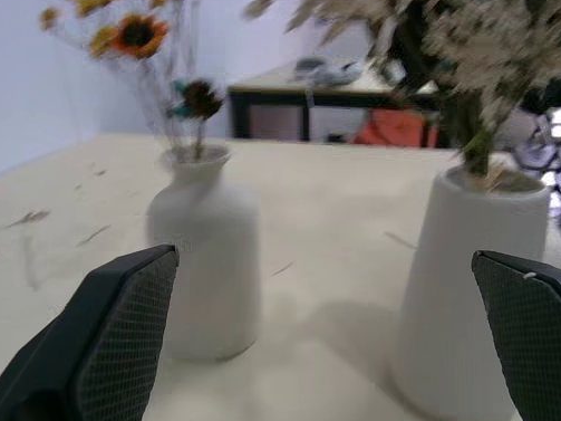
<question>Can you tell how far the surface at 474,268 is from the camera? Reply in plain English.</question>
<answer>It's about 4.3 in away.</answer>
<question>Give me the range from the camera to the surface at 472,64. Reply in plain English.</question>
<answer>Depth: 6.5 in.</answer>
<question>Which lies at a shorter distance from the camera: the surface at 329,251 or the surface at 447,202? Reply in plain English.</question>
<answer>The surface at 447,202, by the look of it.</answer>
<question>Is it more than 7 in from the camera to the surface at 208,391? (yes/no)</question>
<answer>Yes.</answer>
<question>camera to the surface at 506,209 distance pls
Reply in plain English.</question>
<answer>About 7.7 in.</answer>
